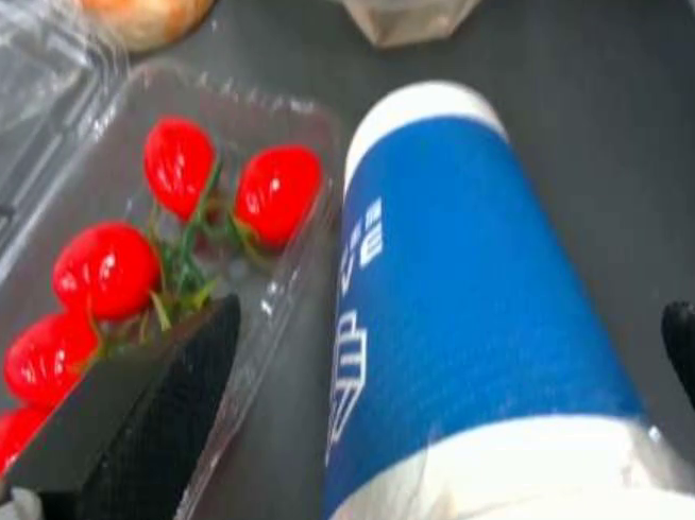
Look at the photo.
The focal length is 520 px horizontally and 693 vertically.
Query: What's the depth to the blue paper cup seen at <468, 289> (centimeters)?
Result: Roughly 10.5 centimeters.
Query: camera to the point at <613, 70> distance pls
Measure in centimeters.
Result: Estimated at 21.3 centimeters.
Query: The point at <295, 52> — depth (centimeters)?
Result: Close to 25.1 centimeters.
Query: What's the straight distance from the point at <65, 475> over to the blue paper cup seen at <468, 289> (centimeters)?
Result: Looks like 7.3 centimeters.
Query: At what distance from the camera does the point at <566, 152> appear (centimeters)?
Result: Depth: 20.1 centimeters.
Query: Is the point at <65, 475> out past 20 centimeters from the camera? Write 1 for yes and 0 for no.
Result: 0
